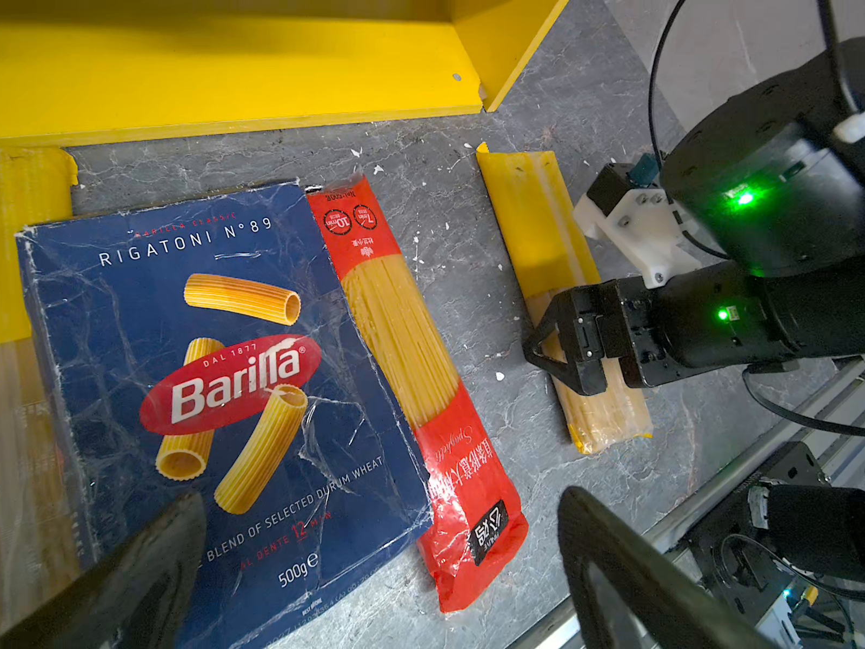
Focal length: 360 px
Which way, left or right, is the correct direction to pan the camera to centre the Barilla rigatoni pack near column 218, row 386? left
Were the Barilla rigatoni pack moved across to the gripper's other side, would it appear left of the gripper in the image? no
